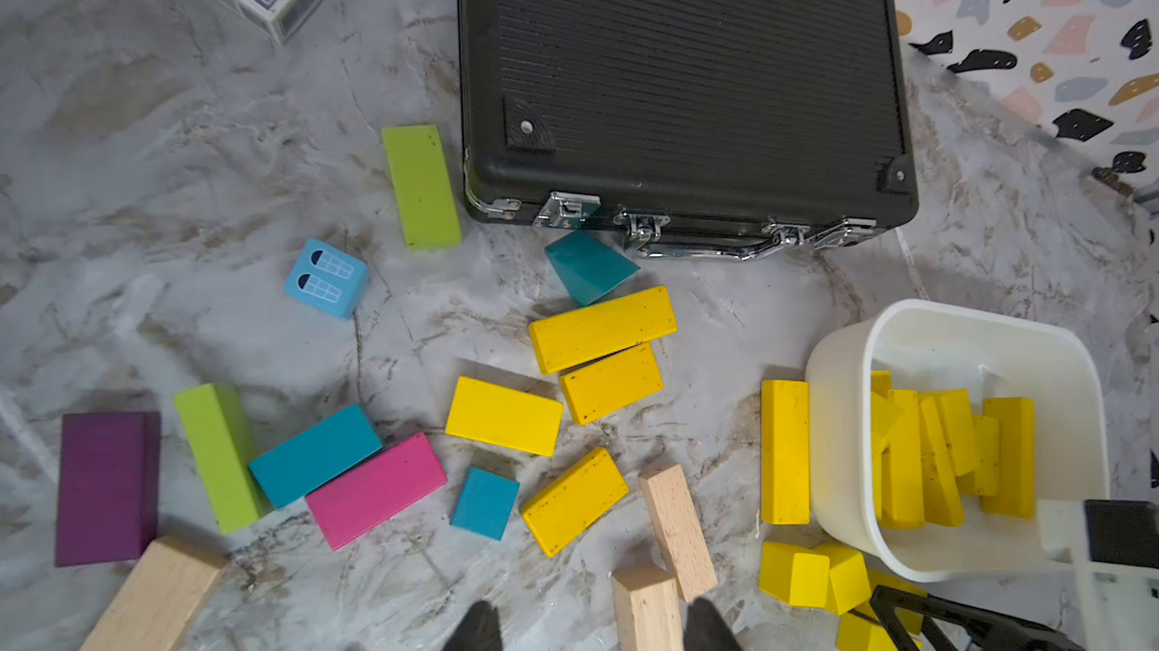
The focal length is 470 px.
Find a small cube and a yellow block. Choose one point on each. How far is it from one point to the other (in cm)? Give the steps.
Small cube: pixel (330, 277), depth ≈ 23.3 cm
Yellow block: pixel (582, 335), depth ≈ 27.8 cm
Offset across the image ≈ 12.6 cm
Depth offset = 27.8 − 23.3 = 4.5 cm
Straight-line distance = √(offset across the image² + depth offset²) = √(12.6² + 4.5²) = 13.4 cm
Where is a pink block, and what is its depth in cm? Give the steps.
Pixel: (386, 484)
Edge pixels: (361, 463), (392, 516)
Apparent size = √((392 − 361)² + (516 − 463)²) = 61 px
Real size ≈ 2.9 cm
Distance from the camera = focal length × real size ÷ apparent size = 470 × 2.9 ÷ 61 = 22.3 cm
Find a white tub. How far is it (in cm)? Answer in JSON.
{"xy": [941, 347], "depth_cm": 38.7}
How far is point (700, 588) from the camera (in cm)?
28.7
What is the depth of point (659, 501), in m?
0.284
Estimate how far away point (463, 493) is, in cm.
24.7
